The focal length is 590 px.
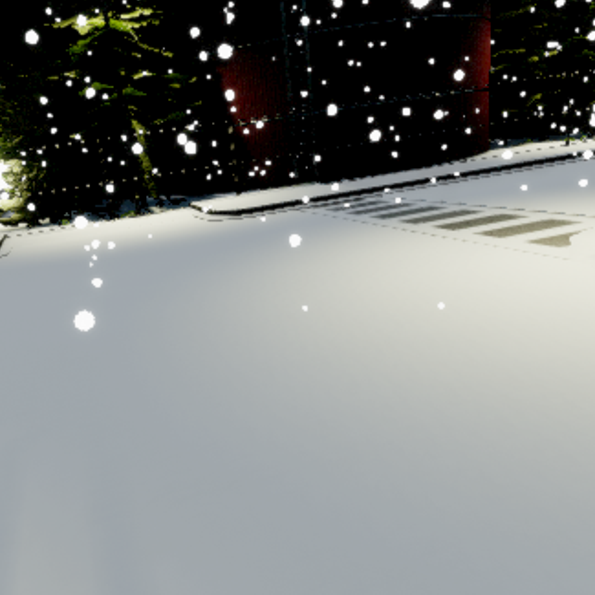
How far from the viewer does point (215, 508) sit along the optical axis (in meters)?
4.00

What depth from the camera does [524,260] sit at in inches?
400

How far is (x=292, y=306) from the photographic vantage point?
8804 millimetres

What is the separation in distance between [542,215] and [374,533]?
465 inches

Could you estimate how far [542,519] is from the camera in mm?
3794

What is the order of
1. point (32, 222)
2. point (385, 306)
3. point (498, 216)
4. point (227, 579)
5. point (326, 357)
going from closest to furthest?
point (227, 579) < point (326, 357) < point (385, 306) < point (498, 216) < point (32, 222)

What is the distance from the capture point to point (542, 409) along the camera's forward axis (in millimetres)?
5192

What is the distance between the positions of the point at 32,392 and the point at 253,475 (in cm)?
333

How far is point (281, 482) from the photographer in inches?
169

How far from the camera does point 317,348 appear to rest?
701 cm

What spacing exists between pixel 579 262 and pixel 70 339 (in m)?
7.70

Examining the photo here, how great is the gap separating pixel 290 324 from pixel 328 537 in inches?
176

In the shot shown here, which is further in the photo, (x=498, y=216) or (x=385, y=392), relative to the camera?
(x=498, y=216)

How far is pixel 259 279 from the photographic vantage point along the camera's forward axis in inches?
424

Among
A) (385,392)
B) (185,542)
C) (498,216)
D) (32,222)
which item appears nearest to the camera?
(185,542)

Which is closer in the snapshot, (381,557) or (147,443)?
(381,557)

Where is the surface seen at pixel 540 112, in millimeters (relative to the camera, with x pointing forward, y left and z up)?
(37571, -13481, 10398)

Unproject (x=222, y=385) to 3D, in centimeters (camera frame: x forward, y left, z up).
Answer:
(615, 82, -95)

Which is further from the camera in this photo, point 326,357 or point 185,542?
point 326,357

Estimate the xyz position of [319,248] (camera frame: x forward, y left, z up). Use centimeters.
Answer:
(1304, -38, 102)

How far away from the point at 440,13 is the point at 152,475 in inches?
1076

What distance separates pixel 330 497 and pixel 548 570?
1.34 metres

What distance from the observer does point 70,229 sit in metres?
21.3
